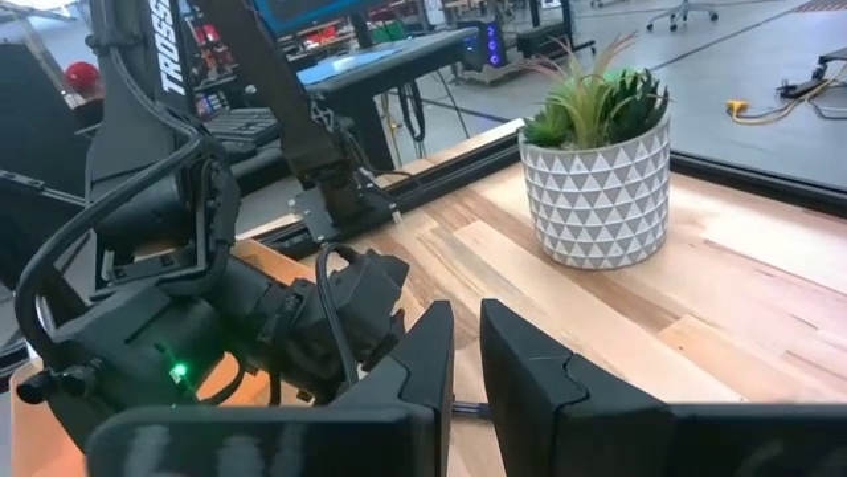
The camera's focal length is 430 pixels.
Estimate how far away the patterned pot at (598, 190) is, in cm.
38.1
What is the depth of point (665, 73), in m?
3.513
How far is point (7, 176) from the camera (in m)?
0.446
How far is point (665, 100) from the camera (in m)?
0.362
